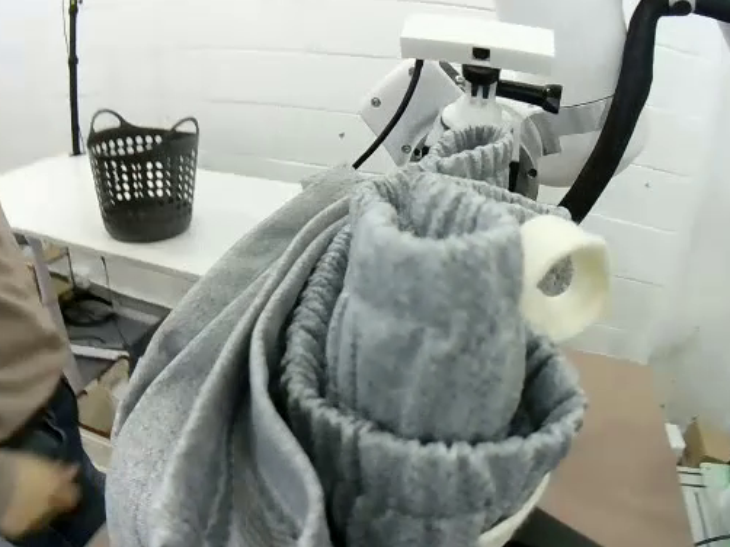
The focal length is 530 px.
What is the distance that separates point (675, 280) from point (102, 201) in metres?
1.671

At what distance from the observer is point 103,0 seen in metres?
1.615

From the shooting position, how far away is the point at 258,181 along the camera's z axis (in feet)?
4.473

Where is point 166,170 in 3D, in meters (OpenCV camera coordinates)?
(-0.369, -0.194, 0.922)

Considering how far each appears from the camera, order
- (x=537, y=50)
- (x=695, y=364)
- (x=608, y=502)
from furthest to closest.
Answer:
1. (x=695, y=364)
2. (x=608, y=502)
3. (x=537, y=50)

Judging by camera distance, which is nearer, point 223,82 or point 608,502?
point 608,502

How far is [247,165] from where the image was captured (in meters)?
1.747

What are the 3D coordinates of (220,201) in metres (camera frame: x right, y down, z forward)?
(-0.341, -0.172, 1.204)

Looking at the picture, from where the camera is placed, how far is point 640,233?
152.6cm

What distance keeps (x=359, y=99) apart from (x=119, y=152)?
33.84 inches

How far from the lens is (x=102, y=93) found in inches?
69.48

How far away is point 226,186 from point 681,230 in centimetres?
139.2

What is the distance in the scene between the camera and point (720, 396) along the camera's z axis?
1639 mm

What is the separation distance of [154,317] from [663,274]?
1.892 metres

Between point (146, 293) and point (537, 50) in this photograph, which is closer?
point (537, 50)

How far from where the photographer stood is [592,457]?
567mm

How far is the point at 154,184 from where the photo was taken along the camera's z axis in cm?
92.3

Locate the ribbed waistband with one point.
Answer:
(420, 346)
